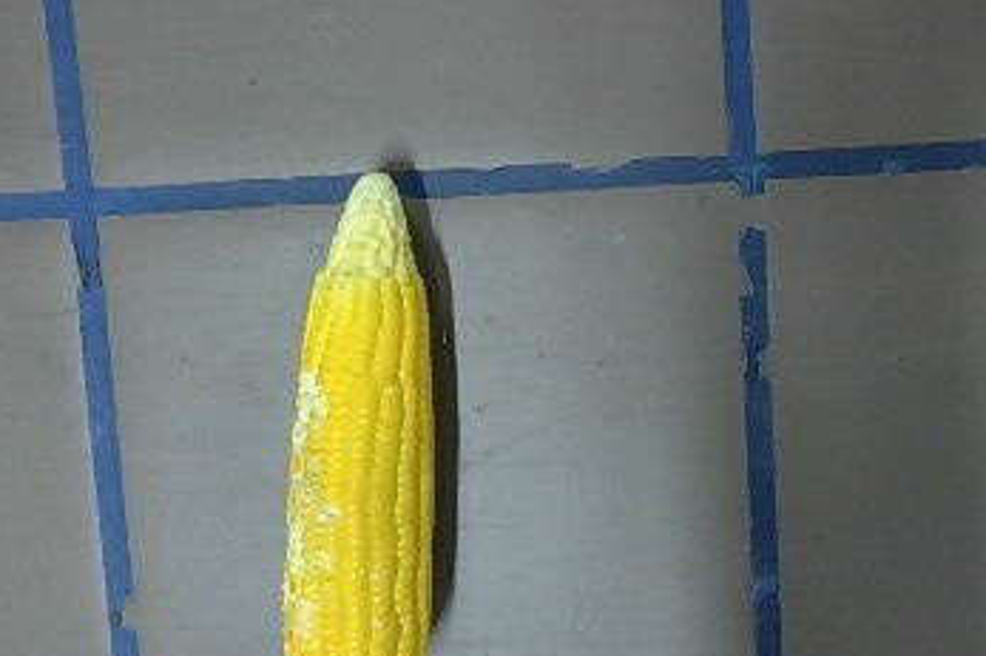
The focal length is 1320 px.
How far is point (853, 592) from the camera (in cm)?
49.2
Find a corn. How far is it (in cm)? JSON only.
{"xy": [362, 435], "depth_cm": 44.2}
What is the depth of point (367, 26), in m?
0.466
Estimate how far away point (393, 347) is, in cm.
44.4
